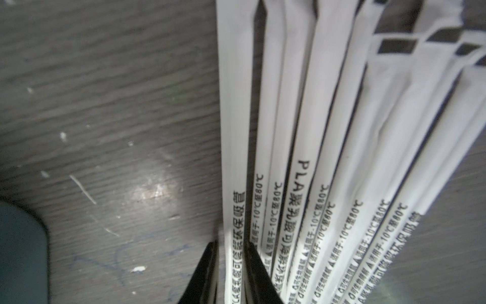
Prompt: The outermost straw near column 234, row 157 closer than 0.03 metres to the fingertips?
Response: No.

